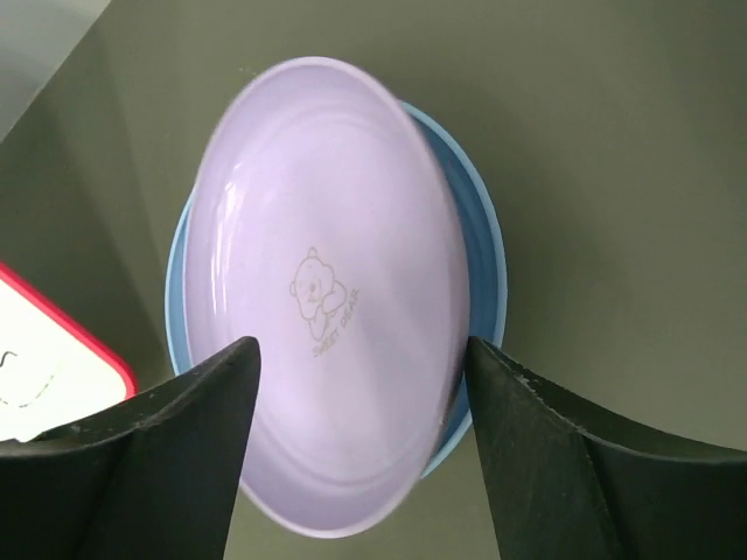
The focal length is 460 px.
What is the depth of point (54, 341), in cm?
27.0
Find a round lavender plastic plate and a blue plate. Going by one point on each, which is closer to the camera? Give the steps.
Round lavender plastic plate: at (325, 253), depth ~ 20.7 cm
Blue plate: at (483, 242), depth ~ 16.9 cm
Depths: 16.9 < 20.7
Answer: blue plate
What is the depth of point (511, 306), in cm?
19.6
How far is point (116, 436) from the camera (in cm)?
6.9
